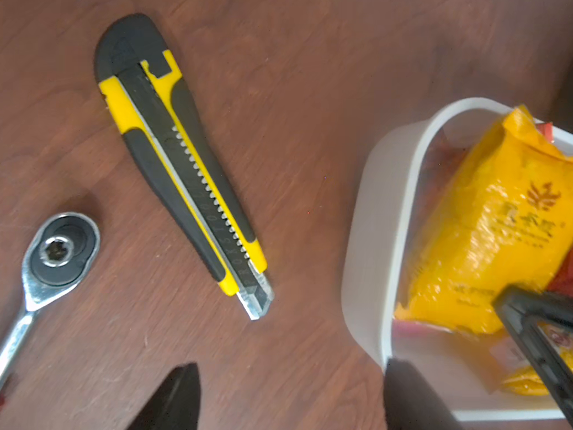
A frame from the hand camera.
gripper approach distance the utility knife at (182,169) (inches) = 4
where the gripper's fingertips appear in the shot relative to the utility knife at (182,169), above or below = below
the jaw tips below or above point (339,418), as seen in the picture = above
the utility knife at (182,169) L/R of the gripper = left
